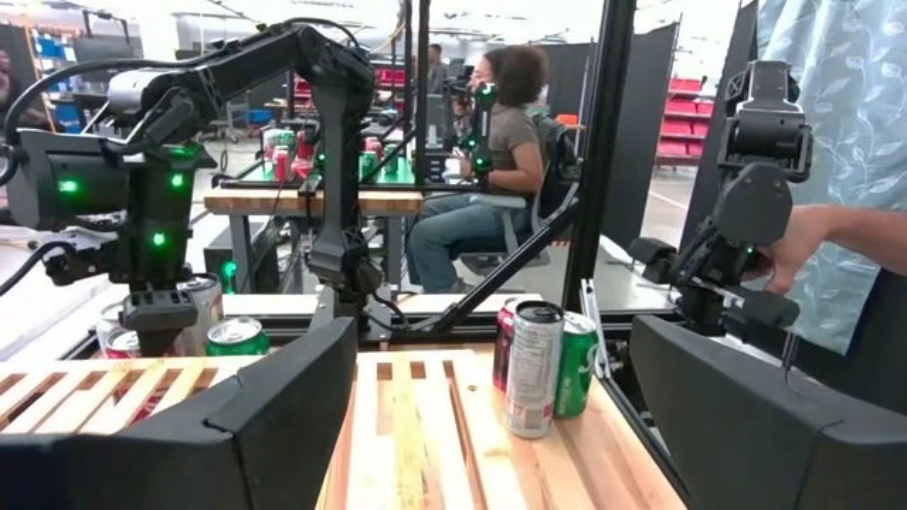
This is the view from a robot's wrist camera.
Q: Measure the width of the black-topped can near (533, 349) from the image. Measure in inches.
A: Around 2.2 inches
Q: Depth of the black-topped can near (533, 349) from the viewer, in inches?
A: Around 20.0 inches
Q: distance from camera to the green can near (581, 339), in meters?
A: Around 0.549 meters
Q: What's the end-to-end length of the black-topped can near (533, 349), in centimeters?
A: Around 16.4 centimeters
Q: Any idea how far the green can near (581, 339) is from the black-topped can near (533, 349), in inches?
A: Around 3.0 inches
